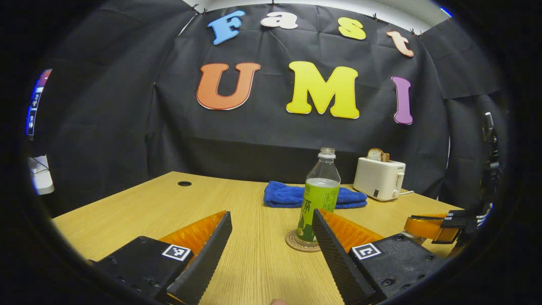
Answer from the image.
> Say which is more distant from the camera: pixel (164, 144) or the bottle at (320, 194).
Pixel (164, 144).
> what is distance of pixel (140, 171) to the camera
55.0 cm.
> In this picture, how far from the camera is pixel (371, 69)?
58.0 cm.
> Camera-to-pixel (314, 146) range?
59.9 cm.
> Tell me if pixel (280, 65) is farther away than pixel (267, 244). Write 1 for yes and 0 for no.
1
> What depth would a depth sensor at the camera report for pixel (358, 184)?
55.9 cm.
